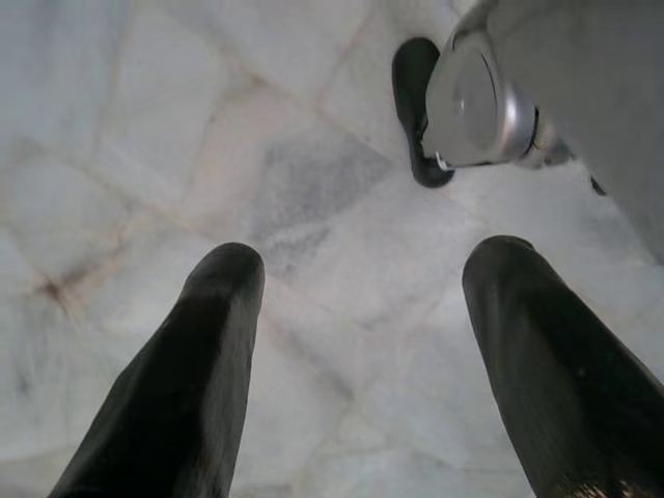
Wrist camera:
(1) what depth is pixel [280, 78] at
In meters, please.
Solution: 0.54 meters
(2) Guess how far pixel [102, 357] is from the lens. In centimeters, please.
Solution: 70 centimeters
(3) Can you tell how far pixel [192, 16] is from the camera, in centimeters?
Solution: 52 centimeters
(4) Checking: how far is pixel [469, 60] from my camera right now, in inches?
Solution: 10 inches
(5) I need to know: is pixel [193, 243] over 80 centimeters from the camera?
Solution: No
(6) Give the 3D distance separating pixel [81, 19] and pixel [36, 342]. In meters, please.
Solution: 0.52 meters
